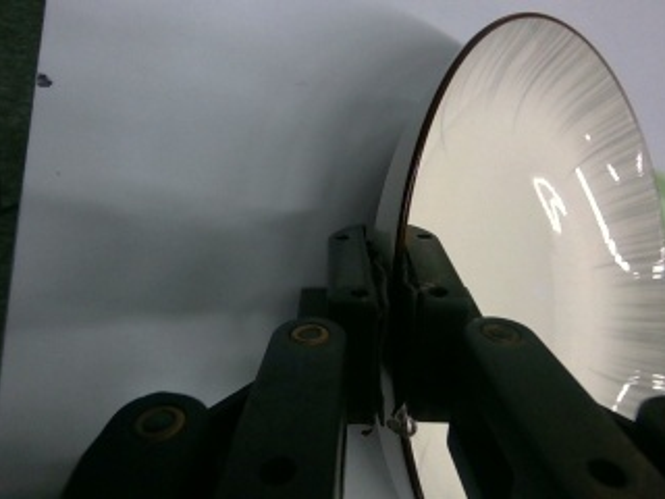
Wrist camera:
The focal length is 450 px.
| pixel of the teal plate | Not visible. |
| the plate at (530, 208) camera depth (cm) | 17.9 |
